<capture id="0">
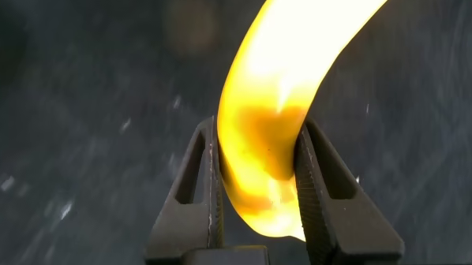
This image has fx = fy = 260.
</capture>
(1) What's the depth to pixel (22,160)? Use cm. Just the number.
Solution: 15.3
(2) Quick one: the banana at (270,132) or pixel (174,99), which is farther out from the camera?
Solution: pixel (174,99)
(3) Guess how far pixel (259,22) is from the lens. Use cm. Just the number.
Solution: 8.6
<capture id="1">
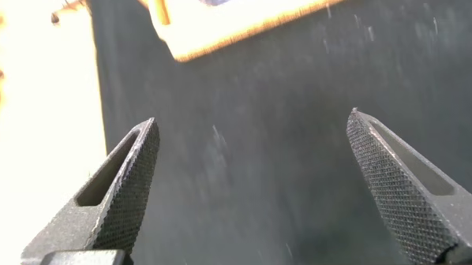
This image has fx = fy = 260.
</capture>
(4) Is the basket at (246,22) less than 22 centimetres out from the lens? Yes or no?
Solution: No.
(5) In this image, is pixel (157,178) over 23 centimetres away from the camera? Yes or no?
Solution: Yes.
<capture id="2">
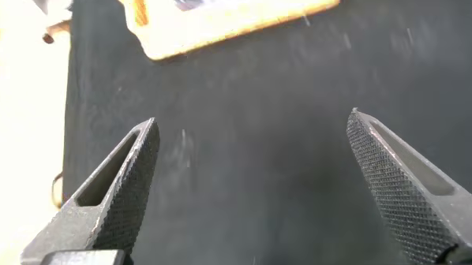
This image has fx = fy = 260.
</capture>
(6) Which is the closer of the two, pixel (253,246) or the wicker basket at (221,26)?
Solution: pixel (253,246)
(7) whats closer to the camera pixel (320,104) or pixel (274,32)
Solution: pixel (320,104)
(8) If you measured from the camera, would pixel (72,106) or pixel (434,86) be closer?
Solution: pixel (434,86)
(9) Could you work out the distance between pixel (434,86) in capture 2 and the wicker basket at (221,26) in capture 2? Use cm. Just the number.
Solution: 36.4
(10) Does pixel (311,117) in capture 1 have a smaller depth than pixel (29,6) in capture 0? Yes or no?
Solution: No.
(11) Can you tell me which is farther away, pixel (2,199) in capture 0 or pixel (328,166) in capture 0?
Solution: pixel (2,199) in capture 0
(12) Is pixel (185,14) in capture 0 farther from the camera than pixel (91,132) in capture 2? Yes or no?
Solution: No.
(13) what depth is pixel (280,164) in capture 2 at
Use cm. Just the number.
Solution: 37.0
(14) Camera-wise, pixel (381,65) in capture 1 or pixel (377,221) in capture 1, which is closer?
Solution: pixel (377,221) in capture 1
